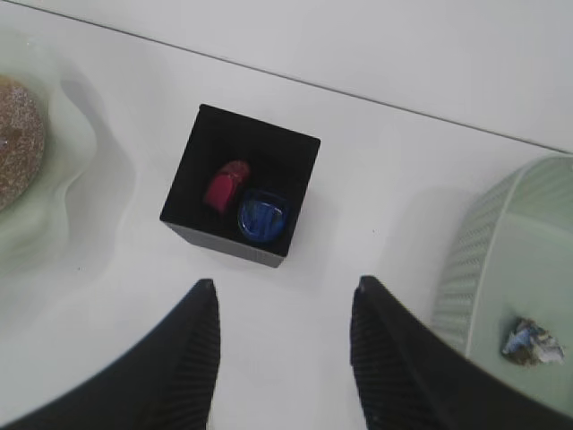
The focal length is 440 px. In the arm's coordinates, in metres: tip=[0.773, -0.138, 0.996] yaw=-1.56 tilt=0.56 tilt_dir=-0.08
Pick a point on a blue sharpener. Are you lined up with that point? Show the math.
Blue sharpener: pixel (262, 217)
Spot straight below the gripper: (262, 269)
Offset right in the picture: about -0.001 m
Offset up in the picture: about 0.037 m
Picture right, in the arm's axes = (cos(yaw), sin(yaw)) = (cos(-1.56), sin(-1.56)) = (0.011, -1.000)
Picture up, in the arm's axes = (-sin(yaw), cos(yaw)) = (1.000, 0.011)
Move = offset right * picture right + offset up * picture up = -0.001 * (0.011, -1.000) + 0.037 * (1.000, 0.011) = (0.037, 0.001) m
New position = tip + move = (0.773, -0.138) + (0.037, 0.001) = (0.810, -0.137) m
Length of the move = sqrt(0.037^2 + 0.001^2) = 0.037 m
Lined up (within 0.02 m)? 0.037 >= 0.02, so no
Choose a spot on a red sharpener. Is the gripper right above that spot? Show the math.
Red sharpener: pixel (225, 187)
Spot straight below the gripper: (262, 269)
Offset right in the picture: about -0.025 m
Offset up in the picture: about 0.053 m
Picture right, in the arm's axes = (cos(yaw), sin(yaw)) = (cos(-1.56), sin(-1.56)) = (0.011, -1.000)
Picture up, in the arm's axes = (-sin(yaw), cos(yaw)) = (1.000, 0.011)
Move = offset right * picture right + offset up * picture up = -0.025 * (0.011, -1.000) + 0.053 * (1.000, 0.011) = (0.053, 0.026) m
New position = tip + move = (0.773, -0.138) + (0.053, 0.026) = (0.826, -0.112) m
Length of the move = sqrt(0.053^2 + 0.026^2) = 0.059 m
Lined up (within 0.02 m)? 0.059 >= 0.02, so no
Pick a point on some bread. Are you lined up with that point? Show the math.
Bread: pixel (18, 134)
Spot straight below the gripper: (262, 269)
Offset right in the picture: about -0.165 m
Offset up in the picture: about 0.092 m
Picture right, in the arm's axes = (cos(yaw), sin(yaw)) = (cos(-1.56), sin(-1.56)) = (0.011, -1.000)
Picture up, in the arm's axes = (-sin(yaw), cos(yaw)) = (1.000, 0.011)
Move = offset right * picture right + offset up * picture up = -0.165 * (0.011, -1.000) + 0.092 * (1.000, 0.011) = (0.090, 0.166) m
New position = tip + move = (0.773, -0.138) + (0.090, 0.166) = (0.863, 0.028) m
Length of the move = sqrt(0.090^2 + 0.166^2) = 0.189 m
Lined up (within 0.02 m)? 0.189 >= 0.02, so no
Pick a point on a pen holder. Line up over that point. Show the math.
Pen holder: pixel (192, 148)
Spot straight below the gripper: (262, 269)
Offset right in the picture: about -0.041 m
Offset up in the picture: about 0.068 m
Picture right, in the arm's axes = (cos(yaw), sin(yaw)) = (cos(-1.56), sin(-1.56)) = (0.011, -1.000)
Picture up, in the arm's axes = (-sin(yaw), cos(yaw)) = (1.000, 0.011)
Move = offset right * picture right + offset up * picture up = -0.041 * (0.011, -1.000) + 0.068 * (1.000, 0.011) = (0.068, 0.042) m
New position = tip + move = (0.773, -0.138) + (0.068, 0.042) = (0.841, -0.096) m
Length of the move = sqrt(0.068^2 + 0.042^2) = 0.080 m
Lined up already (within 0.02 m)? 0.080 >= 0.02, so no
